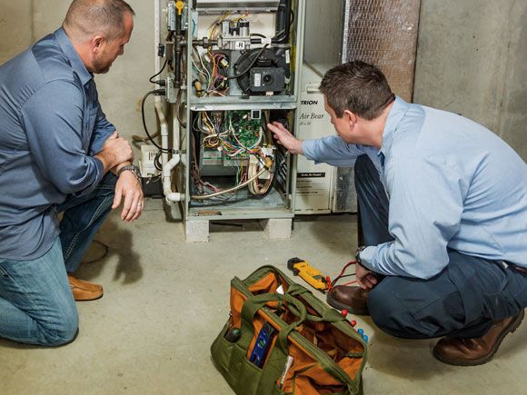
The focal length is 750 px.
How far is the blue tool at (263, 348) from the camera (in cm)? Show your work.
Edges: (270, 324), (255, 365)
Real span parallel to the image plane ≈ 13.1 cm
Span in the image = √((270 − 255)² + (365 − 324)²) = 44 px
Depth = focal length × real span / span in the image = 750 × 13.1 / 44 = 223.3 cm
